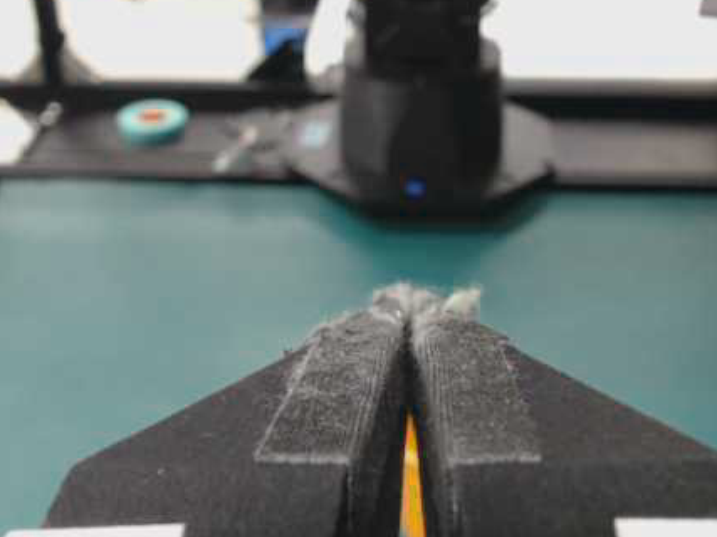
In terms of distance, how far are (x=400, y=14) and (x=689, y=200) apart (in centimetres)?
26.7

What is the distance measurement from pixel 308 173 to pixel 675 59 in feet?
1.636

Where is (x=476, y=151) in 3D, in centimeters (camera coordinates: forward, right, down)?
(78.9, 8.5, -8.5)

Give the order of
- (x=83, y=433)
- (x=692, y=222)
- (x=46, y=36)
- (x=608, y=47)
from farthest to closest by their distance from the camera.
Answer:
1. (x=608, y=47)
2. (x=46, y=36)
3. (x=692, y=222)
4. (x=83, y=433)

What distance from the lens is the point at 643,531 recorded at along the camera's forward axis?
0.079 metres

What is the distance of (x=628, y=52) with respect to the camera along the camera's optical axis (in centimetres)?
113.7

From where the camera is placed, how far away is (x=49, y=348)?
2.159ft

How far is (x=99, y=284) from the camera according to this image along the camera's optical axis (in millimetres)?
720

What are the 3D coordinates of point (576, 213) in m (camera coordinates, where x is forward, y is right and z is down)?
(0.806, 0.162, -0.041)

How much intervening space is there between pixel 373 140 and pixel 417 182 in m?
0.043

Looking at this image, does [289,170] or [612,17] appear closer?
[289,170]

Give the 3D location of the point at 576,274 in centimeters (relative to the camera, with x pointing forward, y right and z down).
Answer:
(72.9, 14.7, 0.4)

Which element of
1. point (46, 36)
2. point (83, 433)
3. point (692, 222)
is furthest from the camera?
point (46, 36)

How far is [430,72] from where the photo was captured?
29.62 inches

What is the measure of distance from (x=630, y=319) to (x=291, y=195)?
0.281m

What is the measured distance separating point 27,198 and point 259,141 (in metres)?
0.182

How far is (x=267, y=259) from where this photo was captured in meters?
0.747

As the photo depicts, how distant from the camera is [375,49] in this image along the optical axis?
2.482 feet

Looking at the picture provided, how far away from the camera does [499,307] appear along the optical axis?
0.694 meters

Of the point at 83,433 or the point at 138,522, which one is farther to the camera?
the point at 83,433

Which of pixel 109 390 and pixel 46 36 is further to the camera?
pixel 46 36

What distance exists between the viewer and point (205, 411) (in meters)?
0.108

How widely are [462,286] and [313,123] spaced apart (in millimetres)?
231
